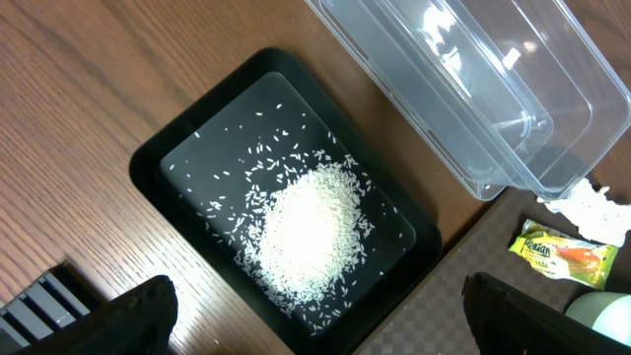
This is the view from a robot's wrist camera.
### How far is the fingertip position from the white tissue seen at (601, 217)? Tell me briefly.
44.9 cm, roughly.

### How much more must the gripper move forward for its fingers to be level with the shallow black tray seen at (270, 82)? Tell me briefly.
27.6 cm along the approach axis.

### With a tolerance of 2.1 cm, is the gripper pointed at the shallow black tray seen at (270, 82)? Reply YES or NO.
NO

